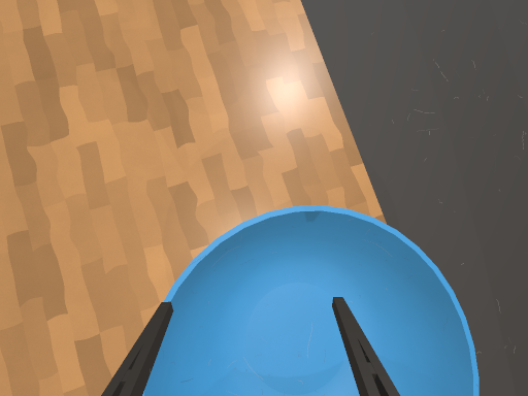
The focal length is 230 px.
Forward gap along the approach axis between gripper tips and the spot at (143, 182)? Reply in plain English. Looks like 8.1 cm.
Depth estimate for the spot at (222, 60), please. Reply in plain English. Its depth is about 18.0 cm.
In the wrist view, how should the gripper be shifted to sit in line with the spot at (222, 60)? Reply in plain English. Slide 2.6 cm left and 10.4 cm up.
Should the end effector go left or right so it's aligned with the bowl at pixel (287, 321)? Reply in plain English. Right, that's it.
